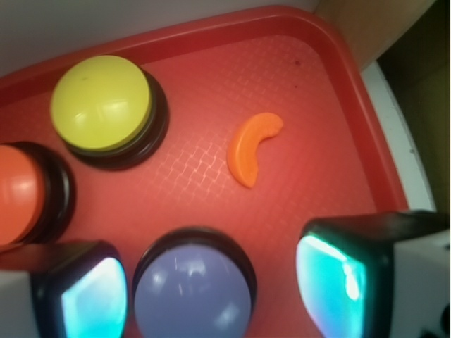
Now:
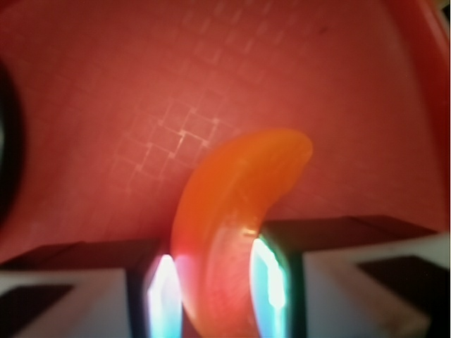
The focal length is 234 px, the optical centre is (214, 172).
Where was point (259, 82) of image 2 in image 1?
[267, 105]
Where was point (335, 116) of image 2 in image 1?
[300, 121]
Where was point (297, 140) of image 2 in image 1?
[282, 129]
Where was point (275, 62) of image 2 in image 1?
[274, 98]
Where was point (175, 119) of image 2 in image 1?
[232, 117]
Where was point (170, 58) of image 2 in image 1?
[231, 94]
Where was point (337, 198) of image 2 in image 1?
[300, 156]
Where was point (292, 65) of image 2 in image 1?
[282, 100]
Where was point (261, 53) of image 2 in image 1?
[269, 94]
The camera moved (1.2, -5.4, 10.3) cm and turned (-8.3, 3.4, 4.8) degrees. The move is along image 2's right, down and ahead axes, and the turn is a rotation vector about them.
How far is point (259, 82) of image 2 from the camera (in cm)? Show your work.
Same point in image 1: (267, 105)
Lens distortion: small
Without the rotation = (267, 105) rotated by (8.3, -3.4, -4.8) degrees = (248, 64)
Shift in y = 64 − 82 = -18 px
Pixels from centre = 64 − 172 = -108 px
Depth = (focal length × move down − pixels from centre × move ahead) / shift = (234 × (-5.4) − (-108) × 10.3) / (-18) = (-1263.6 − (-1112.4)) / (-18) = -151.2 / (-18) = 8.4 cm
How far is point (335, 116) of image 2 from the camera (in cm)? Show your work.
Same point in image 1: (300, 121)
Lens distortion: small
Without the rotation = (300, 121) rotated by (8.3, -3.4, -4.8) degrees = (282, 79)
Shift in x = 282 − 335 = -53 px
Pixels from centre = 282 − 214 = 68 px
Depth = (focal length × move right − pixels from centre × move ahead) / shift = (234 × 1.2 − 68 × 10.3) / (-53) = (280.8 − 700.4) / (-53) = -419.6 / (-53) = 7.9 cm
